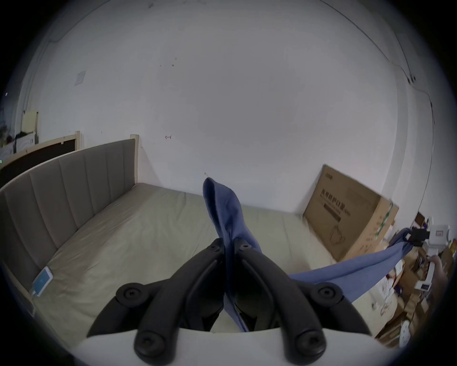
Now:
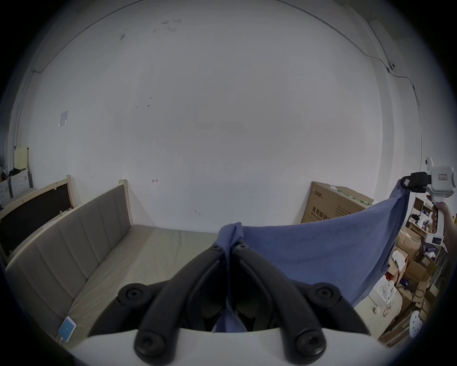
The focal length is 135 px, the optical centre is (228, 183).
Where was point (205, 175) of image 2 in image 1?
[221, 137]
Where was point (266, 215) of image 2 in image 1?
[275, 189]
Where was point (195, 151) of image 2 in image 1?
[214, 112]
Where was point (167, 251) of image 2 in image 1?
[170, 209]
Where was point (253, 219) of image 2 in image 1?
[262, 190]
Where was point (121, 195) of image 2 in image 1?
[130, 149]
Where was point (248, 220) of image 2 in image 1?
[257, 191]
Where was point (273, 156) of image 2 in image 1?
[290, 129]
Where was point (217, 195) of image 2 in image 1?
[229, 159]
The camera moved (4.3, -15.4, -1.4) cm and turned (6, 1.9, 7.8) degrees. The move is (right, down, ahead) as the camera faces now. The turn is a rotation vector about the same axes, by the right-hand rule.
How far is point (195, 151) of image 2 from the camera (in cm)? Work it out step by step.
In image 1: (214, 112)
Lens distortion: too large to triangulate
Depth: about 88.4 cm
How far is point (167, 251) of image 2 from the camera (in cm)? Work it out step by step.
In image 1: (170, 209)
Lens distortion: too large to triangulate
Depth: about 74.8 cm
